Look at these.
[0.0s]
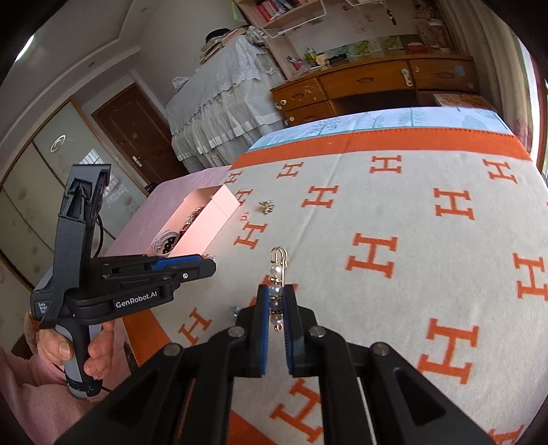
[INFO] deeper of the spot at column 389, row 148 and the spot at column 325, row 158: spot at column 325, row 158
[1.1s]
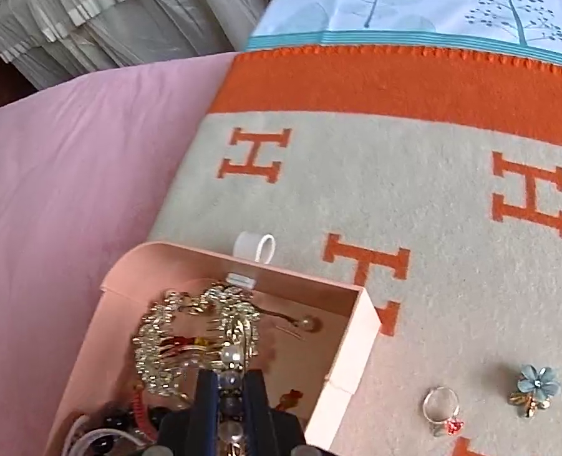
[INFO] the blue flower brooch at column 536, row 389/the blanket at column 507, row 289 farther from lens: blanket
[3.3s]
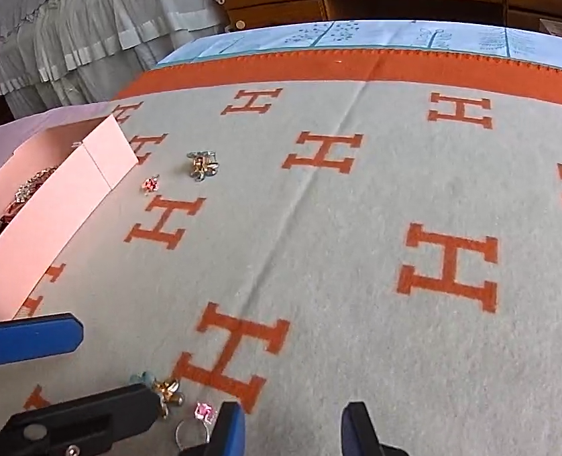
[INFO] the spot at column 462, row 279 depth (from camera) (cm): 17.0
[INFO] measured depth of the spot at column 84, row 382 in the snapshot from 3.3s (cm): 18.0
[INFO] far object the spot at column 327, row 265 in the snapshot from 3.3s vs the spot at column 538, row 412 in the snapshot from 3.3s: spot at column 327, row 265 in the snapshot from 3.3s
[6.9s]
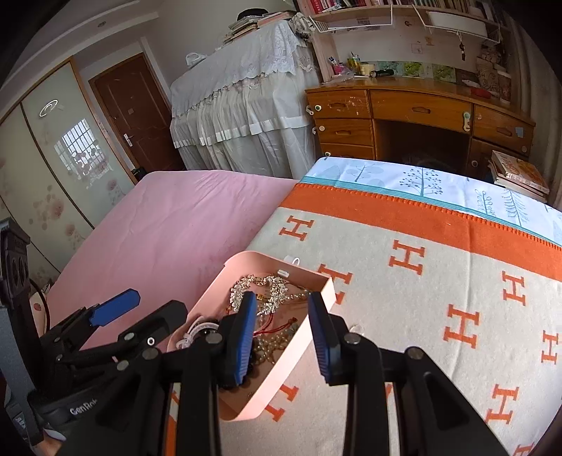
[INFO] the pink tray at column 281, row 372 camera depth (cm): 17.6
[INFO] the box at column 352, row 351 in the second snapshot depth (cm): 13.6
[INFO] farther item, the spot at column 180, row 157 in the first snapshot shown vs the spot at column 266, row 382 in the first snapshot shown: spot at column 180, row 157 in the first snapshot shown
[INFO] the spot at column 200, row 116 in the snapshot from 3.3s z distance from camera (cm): 35.4
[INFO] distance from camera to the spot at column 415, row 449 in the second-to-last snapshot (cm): 12.3
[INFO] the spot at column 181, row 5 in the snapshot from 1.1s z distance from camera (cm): 104.4
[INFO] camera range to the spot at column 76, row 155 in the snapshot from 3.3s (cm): 27.2
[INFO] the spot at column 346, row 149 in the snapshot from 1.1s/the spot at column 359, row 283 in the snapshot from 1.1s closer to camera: spot at column 359, row 283 in the snapshot from 1.1s
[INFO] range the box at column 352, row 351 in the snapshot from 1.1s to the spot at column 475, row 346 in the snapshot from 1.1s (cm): 6.3
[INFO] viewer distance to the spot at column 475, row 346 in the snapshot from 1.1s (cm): 15.0
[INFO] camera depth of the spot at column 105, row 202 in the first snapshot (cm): 192.3
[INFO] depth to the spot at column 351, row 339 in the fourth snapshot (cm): 7.5
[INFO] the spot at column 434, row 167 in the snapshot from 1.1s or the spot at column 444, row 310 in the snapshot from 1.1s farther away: spot at column 434, row 167 in the snapshot from 1.1s
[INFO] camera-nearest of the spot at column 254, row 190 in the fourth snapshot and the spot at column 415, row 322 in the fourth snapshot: spot at column 415, row 322 in the fourth snapshot
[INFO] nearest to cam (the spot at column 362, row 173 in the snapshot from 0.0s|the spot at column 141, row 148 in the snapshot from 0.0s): spot at column 362, row 173 in the snapshot from 0.0s
